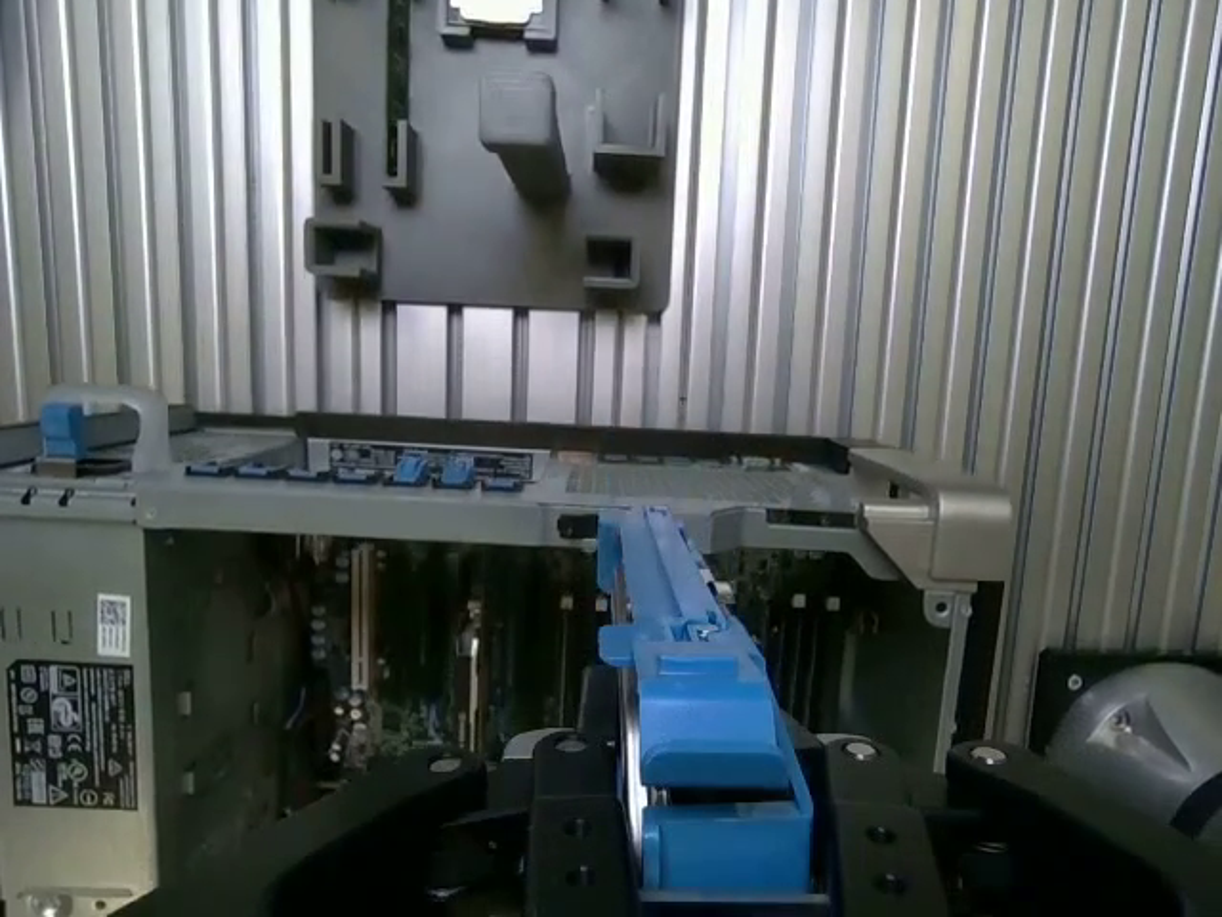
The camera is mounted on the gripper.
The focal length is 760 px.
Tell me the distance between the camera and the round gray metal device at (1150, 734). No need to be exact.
approx. 450 mm
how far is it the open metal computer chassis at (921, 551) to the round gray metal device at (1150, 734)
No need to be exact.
approx. 281 mm
